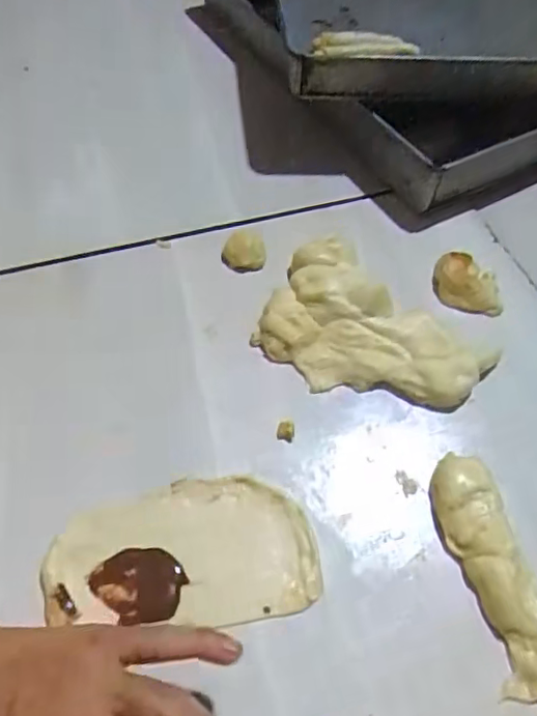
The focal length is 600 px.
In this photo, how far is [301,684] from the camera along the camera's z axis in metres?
0.344

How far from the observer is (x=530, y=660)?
0.350 metres

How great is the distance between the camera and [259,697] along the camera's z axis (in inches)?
13.40

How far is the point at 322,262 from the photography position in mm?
480

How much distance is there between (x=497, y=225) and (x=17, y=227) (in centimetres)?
55.2

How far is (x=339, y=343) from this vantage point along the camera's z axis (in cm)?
45.4

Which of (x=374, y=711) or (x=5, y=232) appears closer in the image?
(x=374, y=711)

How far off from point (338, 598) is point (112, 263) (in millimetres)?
326

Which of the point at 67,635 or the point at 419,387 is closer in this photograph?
the point at 67,635

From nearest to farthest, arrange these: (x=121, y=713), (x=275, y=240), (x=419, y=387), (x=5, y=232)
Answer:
1. (x=121, y=713)
2. (x=419, y=387)
3. (x=275, y=240)
4. (x=5, y=232)

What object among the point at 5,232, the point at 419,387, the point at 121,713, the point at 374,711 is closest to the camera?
the point at 121,713

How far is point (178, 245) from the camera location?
0.519 meters

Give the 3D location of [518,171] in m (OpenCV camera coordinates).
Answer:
(0.265, -0.198, 0.607)

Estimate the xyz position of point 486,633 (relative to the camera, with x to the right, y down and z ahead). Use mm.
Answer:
(126, 157, 360)

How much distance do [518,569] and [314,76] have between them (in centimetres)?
43.2

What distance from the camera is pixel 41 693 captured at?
0.284 metres

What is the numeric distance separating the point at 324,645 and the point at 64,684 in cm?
14.1

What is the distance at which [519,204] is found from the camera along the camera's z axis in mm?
576

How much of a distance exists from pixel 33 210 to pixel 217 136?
23.7 cm

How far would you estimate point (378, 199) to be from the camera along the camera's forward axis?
55.5 cm

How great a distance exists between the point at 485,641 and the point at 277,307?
10.02 inches

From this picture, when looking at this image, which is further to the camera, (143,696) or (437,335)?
(437,335)

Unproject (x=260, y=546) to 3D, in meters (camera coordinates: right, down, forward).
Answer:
(-0.004, 0.113, 0.382)
